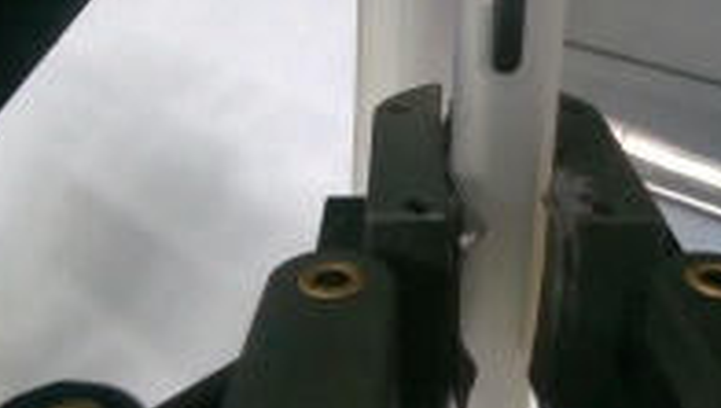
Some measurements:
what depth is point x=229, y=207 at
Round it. About 15 inches
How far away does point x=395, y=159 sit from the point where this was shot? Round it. About 4 inches
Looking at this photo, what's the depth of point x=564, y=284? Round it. About 3 inches
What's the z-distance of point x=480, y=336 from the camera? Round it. About 4 inches
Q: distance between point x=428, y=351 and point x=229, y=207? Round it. About 12 inches
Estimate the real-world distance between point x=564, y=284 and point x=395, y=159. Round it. About 1 inch
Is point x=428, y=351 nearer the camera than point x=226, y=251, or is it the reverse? Point x=428, y=351
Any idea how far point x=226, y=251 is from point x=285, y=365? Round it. About 12 inches
